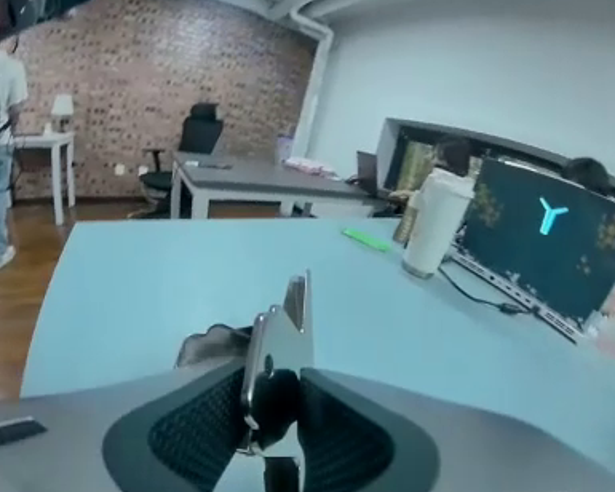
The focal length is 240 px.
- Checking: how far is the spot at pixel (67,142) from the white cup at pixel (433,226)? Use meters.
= 2.477
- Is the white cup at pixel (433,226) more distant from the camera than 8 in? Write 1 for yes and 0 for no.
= 1
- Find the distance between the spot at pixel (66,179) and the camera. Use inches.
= 56.1
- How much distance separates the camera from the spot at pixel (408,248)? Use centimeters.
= 42.9
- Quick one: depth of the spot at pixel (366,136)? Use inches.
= 77.6
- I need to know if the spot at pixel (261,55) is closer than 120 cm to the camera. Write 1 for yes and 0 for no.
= 0
